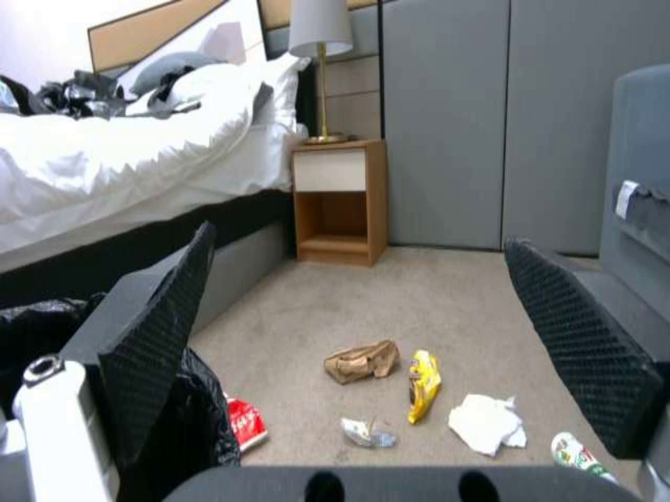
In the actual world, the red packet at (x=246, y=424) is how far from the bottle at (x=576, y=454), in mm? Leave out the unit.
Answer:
616
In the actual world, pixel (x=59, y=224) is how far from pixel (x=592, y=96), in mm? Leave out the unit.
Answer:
1819
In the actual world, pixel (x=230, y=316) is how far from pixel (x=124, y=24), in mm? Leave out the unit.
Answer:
1750
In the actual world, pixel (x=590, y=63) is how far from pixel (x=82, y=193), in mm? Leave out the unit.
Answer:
1762
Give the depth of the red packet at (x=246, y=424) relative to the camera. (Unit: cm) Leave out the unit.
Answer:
70.9
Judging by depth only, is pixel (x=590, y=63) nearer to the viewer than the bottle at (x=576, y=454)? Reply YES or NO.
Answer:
NO.
